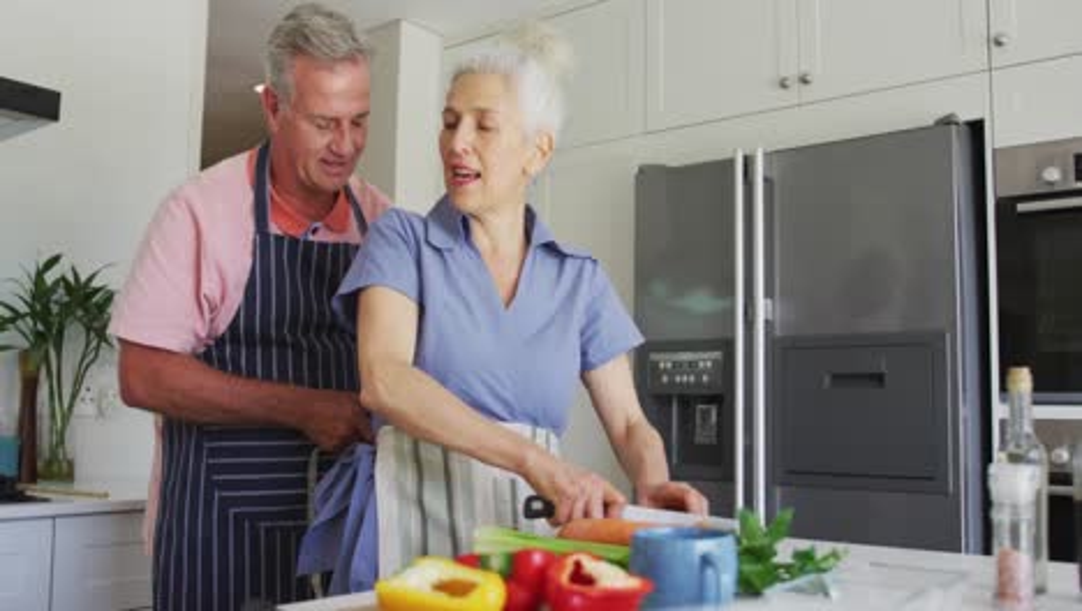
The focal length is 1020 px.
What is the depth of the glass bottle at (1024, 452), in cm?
87.4
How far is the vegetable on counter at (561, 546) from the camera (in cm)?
74.3
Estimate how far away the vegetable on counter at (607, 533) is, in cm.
81.1
